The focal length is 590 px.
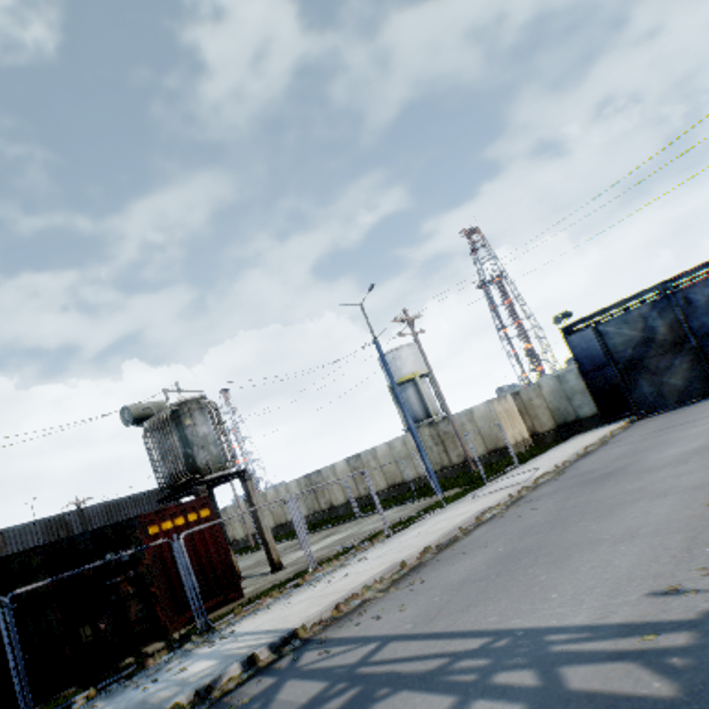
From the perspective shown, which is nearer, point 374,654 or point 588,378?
point 374,654

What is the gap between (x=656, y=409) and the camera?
1353 inches

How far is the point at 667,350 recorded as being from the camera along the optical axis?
3408cm

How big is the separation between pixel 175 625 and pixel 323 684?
8.31 metres

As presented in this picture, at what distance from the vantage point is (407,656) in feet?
22.9

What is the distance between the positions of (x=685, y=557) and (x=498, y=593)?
2.34m

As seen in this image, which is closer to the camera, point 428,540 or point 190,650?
point 190,650

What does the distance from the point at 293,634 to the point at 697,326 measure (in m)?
30.6

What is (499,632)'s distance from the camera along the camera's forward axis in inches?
268

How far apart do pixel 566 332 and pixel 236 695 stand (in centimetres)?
3289

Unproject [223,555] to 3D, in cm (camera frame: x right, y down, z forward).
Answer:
(-371, 566, 1574)

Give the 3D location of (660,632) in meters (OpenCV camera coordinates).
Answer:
(2.63, 2.48, 5.48)

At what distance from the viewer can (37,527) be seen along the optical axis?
29.9 meters

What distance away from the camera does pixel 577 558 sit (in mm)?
8942

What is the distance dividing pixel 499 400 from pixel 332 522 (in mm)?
12434

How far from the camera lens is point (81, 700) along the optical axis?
9.02 metres

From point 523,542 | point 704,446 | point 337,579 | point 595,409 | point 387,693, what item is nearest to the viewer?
point 387,693

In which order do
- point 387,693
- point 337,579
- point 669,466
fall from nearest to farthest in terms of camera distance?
1. point 387,693
2. point 337,579
3. point 669,466

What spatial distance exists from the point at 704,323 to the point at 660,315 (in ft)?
6.47

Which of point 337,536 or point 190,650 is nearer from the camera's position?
point 190,650

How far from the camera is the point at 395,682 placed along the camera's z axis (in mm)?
6273

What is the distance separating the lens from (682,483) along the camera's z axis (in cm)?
1195

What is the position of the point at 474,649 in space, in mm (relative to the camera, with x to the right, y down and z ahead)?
(1260, 3263, 6531)
